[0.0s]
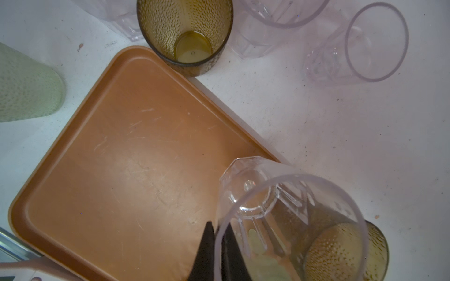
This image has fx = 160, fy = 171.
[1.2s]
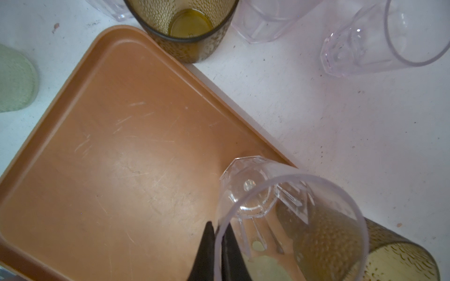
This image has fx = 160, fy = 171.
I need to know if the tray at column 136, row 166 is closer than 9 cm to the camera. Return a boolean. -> false
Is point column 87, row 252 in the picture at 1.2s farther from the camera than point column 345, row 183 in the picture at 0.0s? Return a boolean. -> false
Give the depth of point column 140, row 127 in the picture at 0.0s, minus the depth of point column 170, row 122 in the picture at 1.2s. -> 3 cm
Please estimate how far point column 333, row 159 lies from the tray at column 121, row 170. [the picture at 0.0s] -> 29 cm
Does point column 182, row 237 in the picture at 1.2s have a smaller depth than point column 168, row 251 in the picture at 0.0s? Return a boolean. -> true
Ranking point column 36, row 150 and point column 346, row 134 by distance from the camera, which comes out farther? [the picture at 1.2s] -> point column 346, row 134
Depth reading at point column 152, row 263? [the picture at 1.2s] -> 19 cm
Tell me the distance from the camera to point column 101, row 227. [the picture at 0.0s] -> 21 cm
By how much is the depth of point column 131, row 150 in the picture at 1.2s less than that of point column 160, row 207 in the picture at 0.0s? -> 4 cm
